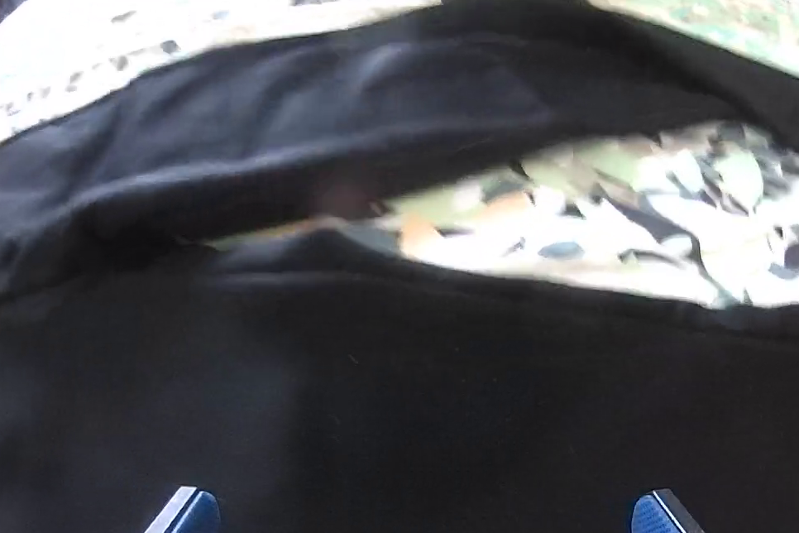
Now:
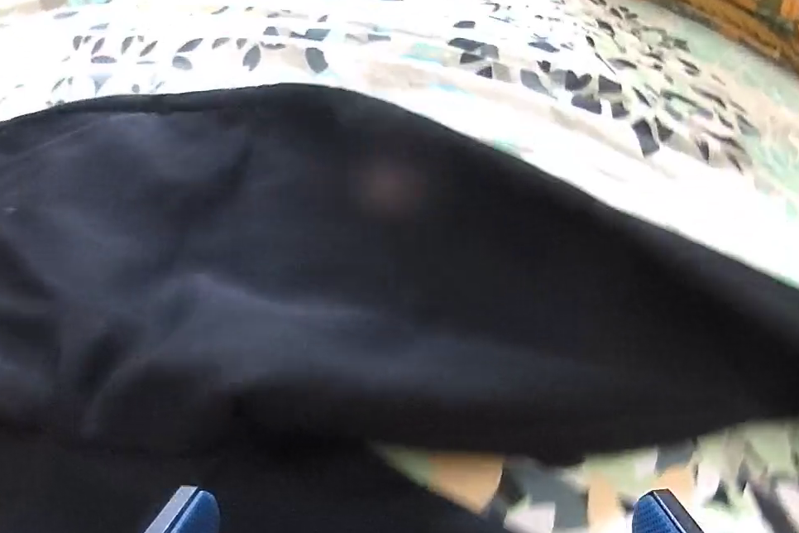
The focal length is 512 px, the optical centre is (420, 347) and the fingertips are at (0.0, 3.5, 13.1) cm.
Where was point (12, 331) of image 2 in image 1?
out of view
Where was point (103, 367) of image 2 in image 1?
[12, 250]
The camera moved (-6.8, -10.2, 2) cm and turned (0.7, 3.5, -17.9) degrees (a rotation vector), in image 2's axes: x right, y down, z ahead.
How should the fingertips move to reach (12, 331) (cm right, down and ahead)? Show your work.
Match in image 1: out of view, so can't triangulate
Estimated depth ≈ 14.0 cm
Right of the camera ≈ -14.6 cm
Down from the camera ≈ -0.6 cm
From the fingertips = (right, down, depth) - fingertips = (-14.6, -0.6, 14.0) - (0.0, 3.5, 13.1) = (-14.6, -4.1, 0.9) cm
Between the fingers? no
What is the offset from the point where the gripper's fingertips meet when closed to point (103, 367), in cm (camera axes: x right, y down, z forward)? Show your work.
Match in image 1: (12, 250)
Lens distortion: too large to triangulate
Estimated depth ≈ 13.9 cm
Right of the camera ≈ -10.0 cm
Down from the camera ≈ 0.6 cm
From the fingertips = (right, down, depth) - fingertips = (-10.0, 0.6, 13.9) - (0.0, 3.5, 13.1) = (-10.0, -2.9, 0.8) cm
Between the fingers? no
